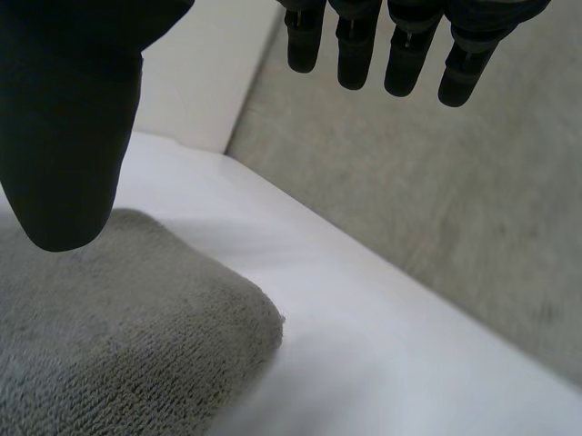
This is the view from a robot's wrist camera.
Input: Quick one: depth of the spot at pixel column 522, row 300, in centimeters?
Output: Depth: 55.0 centimeters.
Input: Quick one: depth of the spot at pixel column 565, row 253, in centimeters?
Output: Depth: 52.0 centimeters.
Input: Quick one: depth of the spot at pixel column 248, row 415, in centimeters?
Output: Depth: 23.2 centimeters.
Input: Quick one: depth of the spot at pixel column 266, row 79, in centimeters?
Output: Depth: 90.4 centimeters.
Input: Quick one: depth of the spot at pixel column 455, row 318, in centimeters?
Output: Depth: 55.7 centimeters.
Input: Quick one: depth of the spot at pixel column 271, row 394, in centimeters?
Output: Depth: 25.5 centimeters.
